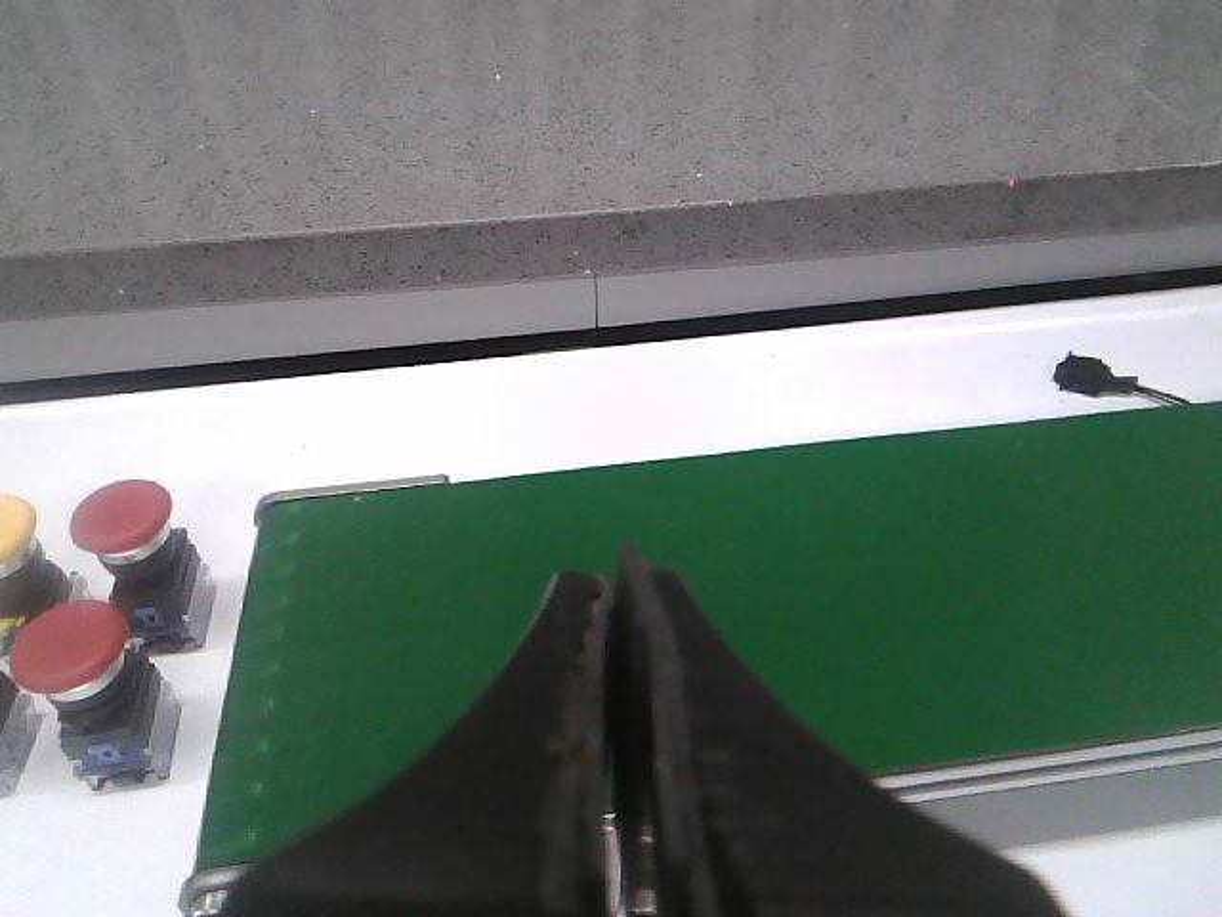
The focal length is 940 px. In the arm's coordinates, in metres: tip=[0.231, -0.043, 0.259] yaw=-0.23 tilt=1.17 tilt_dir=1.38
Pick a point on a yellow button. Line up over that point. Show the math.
Yellow button: at (20, 516)
Going straight down, the gripper lands: below the image
Gap right in the image ~ -0.246 m
Gap up in the image ~ 0.187 m
Image right, in the arm's axes = (cos(yaw), sin(yaw)) = (cos(-0.23), sin(-0.23)) = (0.974, -0.228)
Image up, in the arm's axes = (-sin(yaw), cos(yaw)) = (0.228, 0.974)
Move = gap right * image right + gap up * image up = -0.246 * (0.974, -0.228) + 0.187 * (0.228, 0.974) = (-0.197, 0.238) m
New position = tip + move = (0.231, -0.043) + (-0.197, 0.238) = (0.034, 0.195) m
Distance to move = sqrt((-0.197)**2 + 0.238**2) = 0.309 m
Lined up before moving (within 0.02 m)? 0.309 >= 0.02, so no
